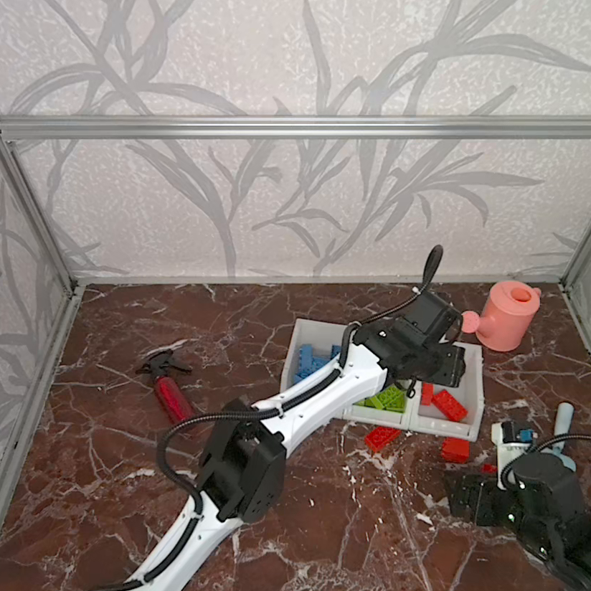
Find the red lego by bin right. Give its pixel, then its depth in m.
(378, 437), 0.957 m
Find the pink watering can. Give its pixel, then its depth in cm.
(509, 310), 102.4 cm
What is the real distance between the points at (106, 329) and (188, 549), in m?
0.649
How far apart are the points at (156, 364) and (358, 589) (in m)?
0.556
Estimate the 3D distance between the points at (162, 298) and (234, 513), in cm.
70.5
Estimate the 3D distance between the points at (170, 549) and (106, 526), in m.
0.298
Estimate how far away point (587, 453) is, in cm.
95.6
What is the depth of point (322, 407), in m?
0.632
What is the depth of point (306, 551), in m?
0.850
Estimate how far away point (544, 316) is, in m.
1.167
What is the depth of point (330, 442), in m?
0.970
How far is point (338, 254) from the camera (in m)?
1.227
